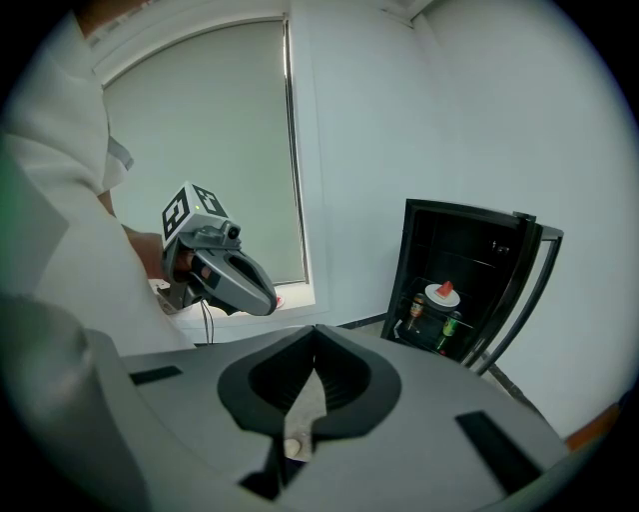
Kindly provide the distance between the surface at x=232, y=299 and the surface at x=287, y=128. [cm] Just the number.
98.7
Less than 8.8cm between the lens and the surface at x=232, y=299? (yes/no)
no
The surface at x=348, y=316 — depth? [cm] Just the number.
115.5
How far off is the surface at x=256, y=310 from whoever took this picture? [cm] Just the number.
14.5
The surface at x=378, y=301 nearer to the lens than the surface at x=287, y=128? (yes/no)
no
Estimate depth: the surface at x=335, y=151. [cm] Just the number.
69.2
How far does the surface at x=256, y=310 sit from the surface at x=335, y=151? [cm] Just the number.
81.9
